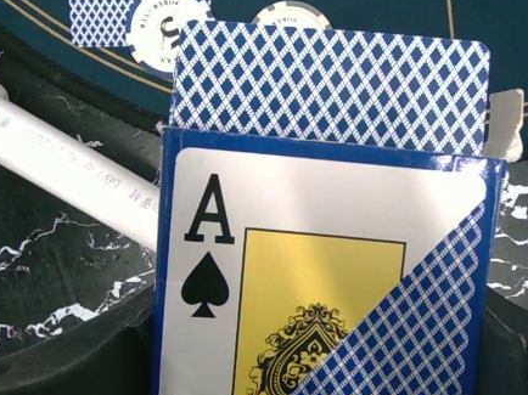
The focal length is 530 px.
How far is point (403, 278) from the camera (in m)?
0.101
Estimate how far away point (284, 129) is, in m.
0.102
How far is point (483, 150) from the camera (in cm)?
10.3
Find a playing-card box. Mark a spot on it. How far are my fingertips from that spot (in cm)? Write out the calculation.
Where the fingertips would meet: pixel (317, 272), depth: about 14.9 cm
Playing-card box: pixel (325, 236), depth: about 10.1 cm
Forward = object depth - fingertip depth = 10.1 - 14.9 = -4.8 cm
Right of the fingertips: about 0.2 cm
Down from the fingertips: about -1.3 cm
Total distance = sqrt(forward^2 + right^2 + down^2) = sqrt((-4.8)^2 + 0.2^2 + (-1.3)^2) = 5.0 cm
